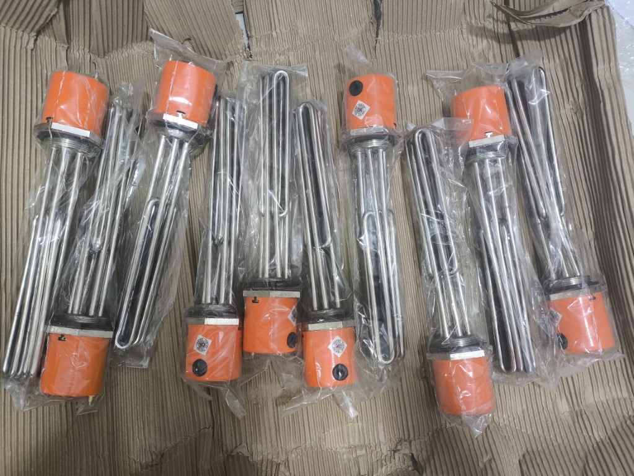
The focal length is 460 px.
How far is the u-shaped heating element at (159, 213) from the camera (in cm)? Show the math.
Edges: (182, 61), (139, 344)
Physical size ≈ 37.6 cm
Size in pixels = √((182 - 139)² + (344 - 61)²) = 286 px
Distance = focal length × physical size / size in pixels = 460 × 37.6 / 286 = 60.5 cm
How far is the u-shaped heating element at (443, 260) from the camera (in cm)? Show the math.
Edges: (434, 126), (473, 429)
Physical size ≈ 40.3 cm
Size in pixels = √((473 - 434)² + (429 - 126)²) = 305 px
Distance = focal length × physical size / size in pixels = 460 × 40.3 / 305 = 60.8 cm
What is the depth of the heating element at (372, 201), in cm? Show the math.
Edges: (368, 74), (376, 361)
Physical size ≈ 37.9 cm
Size in pixels = √((376 - 368)² + (361 - 74)²) = 287 px
Distance = focal length × physical size / size in pixels = 460 × 37.9 / 287 = 60.7 cm
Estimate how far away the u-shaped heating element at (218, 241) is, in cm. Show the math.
Edges: (218, 99), (218, 382)
Physical size ≈ 37.0 cm
Size in pixels = 382 - 99 = 283 px
Distance = focal length × physical size / size in pixels = 460 × 37.0 / 283 = 60.1 cm
